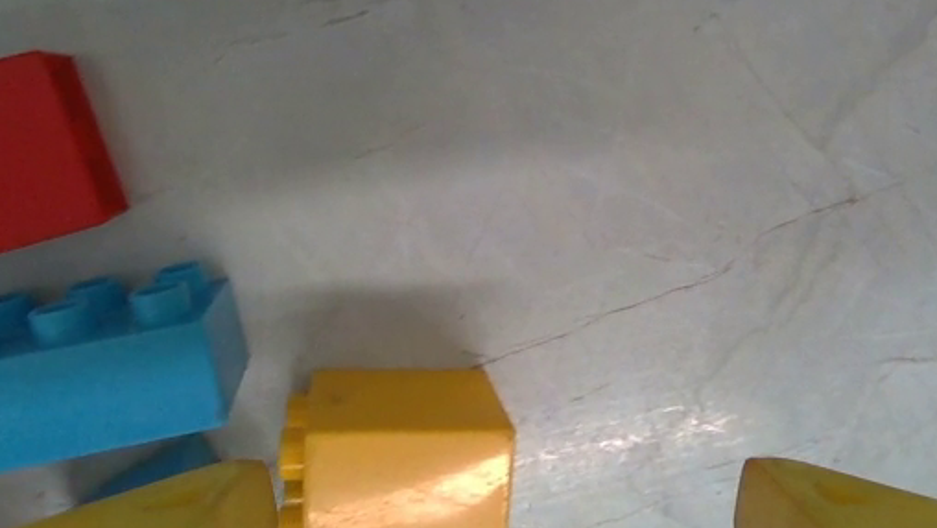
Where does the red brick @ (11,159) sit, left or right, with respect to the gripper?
left
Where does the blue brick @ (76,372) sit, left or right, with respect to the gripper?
left
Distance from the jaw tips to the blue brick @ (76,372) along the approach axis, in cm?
2.7
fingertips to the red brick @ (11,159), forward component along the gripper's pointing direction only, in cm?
4.9
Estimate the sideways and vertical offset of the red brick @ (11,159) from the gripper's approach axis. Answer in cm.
left: 8.5, up: 2.8
